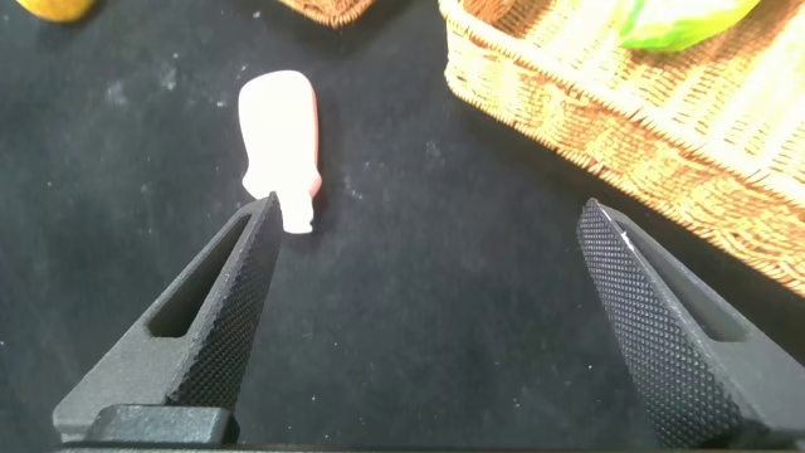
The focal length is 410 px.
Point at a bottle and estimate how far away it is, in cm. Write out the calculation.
Position in the image: (278, 96)
Endpoints: (247, 154), (317, 150)
Apparent span = √((317 - 247)² + (154 - 150)²) = 70 px
Actual span ≈ 4.8 cm
Distance = focal length · actual span / apparent span = 410 · 4.8 / 70 = 28.1 cm
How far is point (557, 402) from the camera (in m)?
0.217
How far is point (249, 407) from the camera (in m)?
0.240
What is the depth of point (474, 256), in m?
0.251
